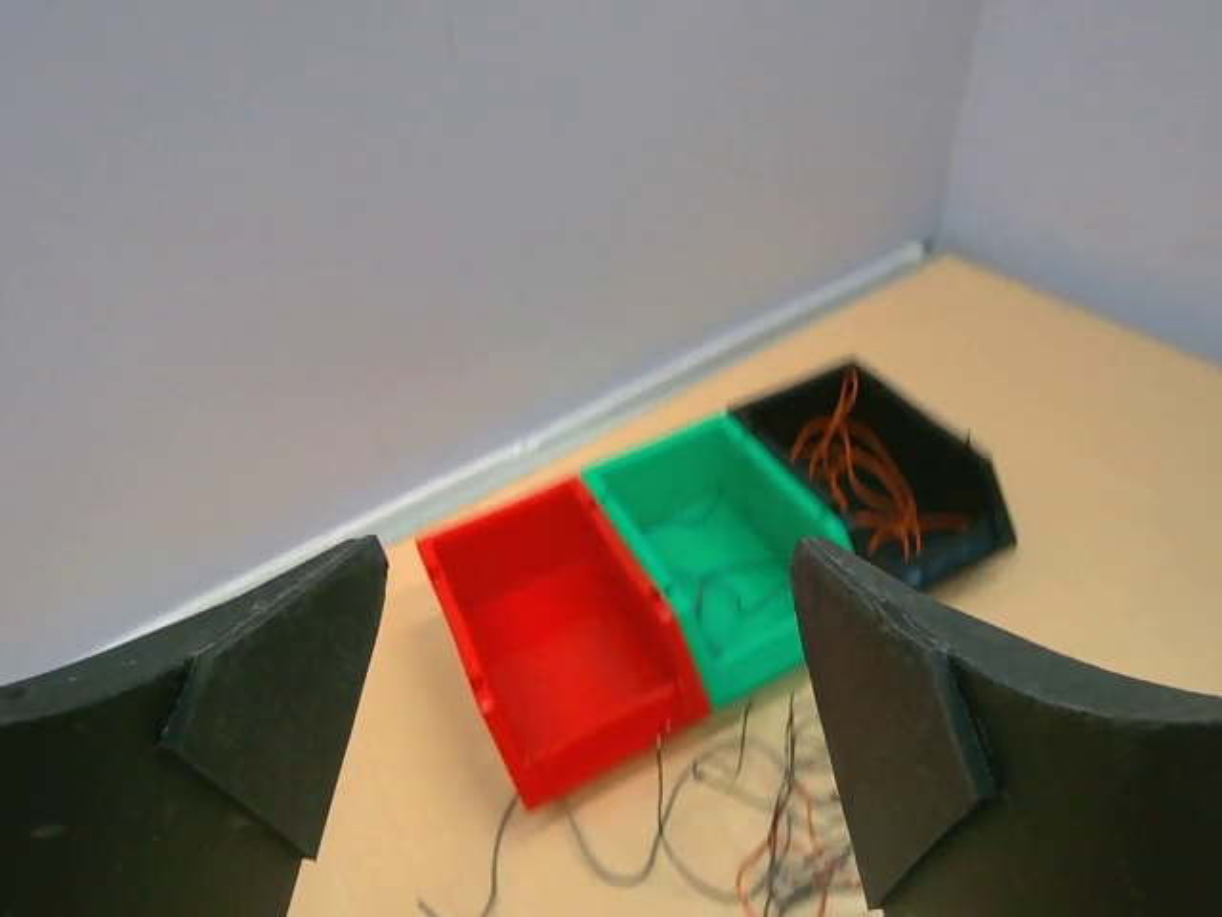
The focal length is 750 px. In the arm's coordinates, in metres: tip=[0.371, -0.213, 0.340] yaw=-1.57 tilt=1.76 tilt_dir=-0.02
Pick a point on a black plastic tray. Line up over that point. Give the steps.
Black plastic tray: pixel (951, 478)
Spot straight below the gripper: below the picture
Gap right in the picture ≈ 0.211 m
Gap up in the picture ≈ 0.295 m
Picture right, in the arm's axes = (cos(yaw), sin(yaw)) = (cos(-1.57), sin(-1.57)) = (0.001, -1.000)
Picture up, in the arm's axes = (-sin(yaw), cos(yaw)) = (1.000, 0.001)
Move = gap right × picture right + gap up × picture up = 0.211 × (0.001, -1.000) + 0.295 × (1.000, 0.001) = (0.295, -0.211) m
New position = tip + move = (0.371, -0.213) + (0.295, -0.211) = (0.666, -0.424) m
Distance to move = √(0.295² + (-0.211)²) = 0.363 m
Lined up to begin with (within 0.02 m)? 0.363 ≥ 0.02, so no
